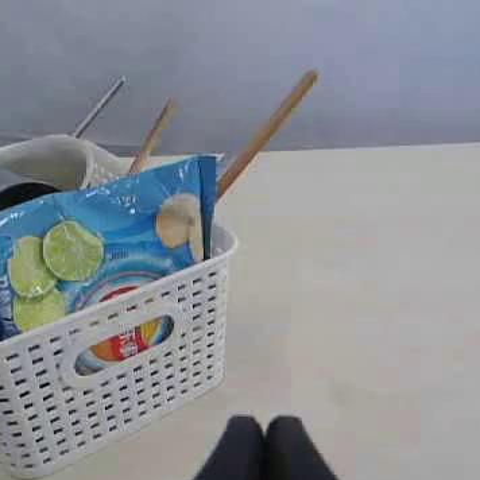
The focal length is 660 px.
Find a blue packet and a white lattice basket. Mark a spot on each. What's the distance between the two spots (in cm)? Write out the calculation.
Blue packet: pixel (54, 255), depth ≈ 29.4 cm
White lattice basket: pixel (42, 414), depth ≈ 31.0 cm
Offset in the image plane ≈ 7.4 cm
Depth offset = 31.0 - 29.4 = 1.6 cm
Total distance = sqrt(offset in the image plane^2 + depth offset^2) = sqrt(7.4^2 + 1.6^2) = 7.6 cm
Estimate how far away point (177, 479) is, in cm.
33.2
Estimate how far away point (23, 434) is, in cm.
31.0
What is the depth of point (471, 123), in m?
0.95
